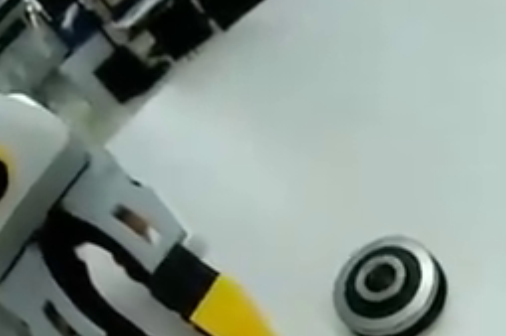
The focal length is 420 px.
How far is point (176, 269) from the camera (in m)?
0.151
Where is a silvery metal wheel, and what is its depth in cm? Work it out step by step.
Position in the image: (393, 289)
Endpoints: (352, 330), (430, 252)
Span in the image = √((430 − 352)² + (330 − 252)²) = 110 px
True span ≈ 4.1 cm
Distance from the camera = focal length × true span ÷ span in the image = 420 × 4.1 ÷ 110 = 15.7 cm
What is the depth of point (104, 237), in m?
0.166
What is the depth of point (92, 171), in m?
0.175
